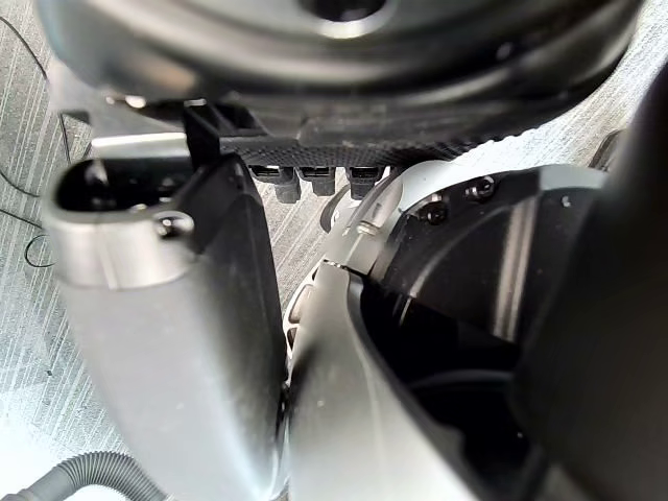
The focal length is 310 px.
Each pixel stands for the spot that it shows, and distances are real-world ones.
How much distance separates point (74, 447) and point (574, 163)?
1535 mm

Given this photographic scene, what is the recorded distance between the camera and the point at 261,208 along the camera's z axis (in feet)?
0.210

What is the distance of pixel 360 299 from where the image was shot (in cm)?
7.6

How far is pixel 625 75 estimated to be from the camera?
1.623 feet

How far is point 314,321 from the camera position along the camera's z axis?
0.232 ft

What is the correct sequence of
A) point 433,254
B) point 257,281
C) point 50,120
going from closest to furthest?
point 257,281 → point 433,254 → point 50,120

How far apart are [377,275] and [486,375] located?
0.112 feet

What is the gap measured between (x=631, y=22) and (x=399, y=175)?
0.063 m

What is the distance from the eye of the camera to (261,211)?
0.063 metres

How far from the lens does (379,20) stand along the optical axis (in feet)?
0.134

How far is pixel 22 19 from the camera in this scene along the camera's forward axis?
61.6 cm

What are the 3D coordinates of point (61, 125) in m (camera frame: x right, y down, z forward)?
(-0.603, -0.284, 0.678)

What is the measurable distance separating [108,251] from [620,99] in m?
0.724

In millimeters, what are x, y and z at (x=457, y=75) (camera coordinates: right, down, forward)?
(18, -27, 47)

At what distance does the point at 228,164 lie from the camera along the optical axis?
5.4cm

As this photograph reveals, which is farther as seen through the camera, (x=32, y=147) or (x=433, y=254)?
(x=32, y=147)

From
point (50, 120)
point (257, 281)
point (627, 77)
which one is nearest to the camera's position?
point (257, 281)

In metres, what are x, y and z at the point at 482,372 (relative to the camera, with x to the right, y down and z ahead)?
(0.028, 0.023, 0.061)

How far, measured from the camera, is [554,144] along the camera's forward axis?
543 millimetres

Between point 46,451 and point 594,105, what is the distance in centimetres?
173.1

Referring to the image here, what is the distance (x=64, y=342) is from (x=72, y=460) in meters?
0.615

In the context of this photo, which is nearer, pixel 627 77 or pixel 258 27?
pixel 258 27
